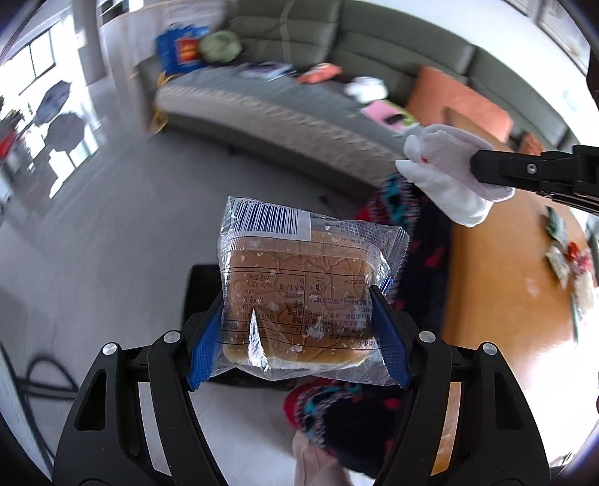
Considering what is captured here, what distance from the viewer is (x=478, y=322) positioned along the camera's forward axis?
0.160 m

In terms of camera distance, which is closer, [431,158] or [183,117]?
[431,158]

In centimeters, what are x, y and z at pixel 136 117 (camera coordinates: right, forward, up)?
(-110.0, 108.7, 82.4)

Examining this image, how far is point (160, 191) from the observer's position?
3.471ft

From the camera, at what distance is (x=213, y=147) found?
49.62 inches

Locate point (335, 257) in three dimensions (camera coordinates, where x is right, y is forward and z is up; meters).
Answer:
(0.017, 0.109, -0.008)

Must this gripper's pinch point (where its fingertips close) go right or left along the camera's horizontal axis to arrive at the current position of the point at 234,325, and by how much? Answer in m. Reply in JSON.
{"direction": "left", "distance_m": 0.028}

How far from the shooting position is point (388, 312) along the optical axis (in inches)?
3.50

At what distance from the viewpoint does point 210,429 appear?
1.814 ft

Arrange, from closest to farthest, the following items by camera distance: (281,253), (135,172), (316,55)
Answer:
(281,253), (316,55), (135,172)

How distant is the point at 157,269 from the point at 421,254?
0.955 meters

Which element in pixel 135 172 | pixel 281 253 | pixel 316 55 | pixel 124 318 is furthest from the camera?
pixel 135 172

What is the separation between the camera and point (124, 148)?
124.4cm

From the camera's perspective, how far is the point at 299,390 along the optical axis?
549mm

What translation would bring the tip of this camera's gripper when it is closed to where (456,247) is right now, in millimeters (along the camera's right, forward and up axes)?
(180, 92, 27)

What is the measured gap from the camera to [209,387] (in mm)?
639

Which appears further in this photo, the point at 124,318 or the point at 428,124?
the point at 428,124

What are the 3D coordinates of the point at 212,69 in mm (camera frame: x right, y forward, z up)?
(-507, 993, 988)

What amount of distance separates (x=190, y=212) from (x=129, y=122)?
3.421 feet

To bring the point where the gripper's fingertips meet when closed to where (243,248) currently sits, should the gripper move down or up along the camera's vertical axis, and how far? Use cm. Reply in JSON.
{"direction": "up", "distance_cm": 3.1}

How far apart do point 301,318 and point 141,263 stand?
102.9 centimetres

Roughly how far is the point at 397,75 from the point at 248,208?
123.8 cm

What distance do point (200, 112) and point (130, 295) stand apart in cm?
89.3

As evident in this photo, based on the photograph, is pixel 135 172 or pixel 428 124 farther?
pixel 135 172

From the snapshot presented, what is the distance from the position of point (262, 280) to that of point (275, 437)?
2.662 feet

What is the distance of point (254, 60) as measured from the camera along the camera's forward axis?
41.91 inches

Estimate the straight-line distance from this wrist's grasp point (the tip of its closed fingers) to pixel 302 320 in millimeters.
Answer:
34
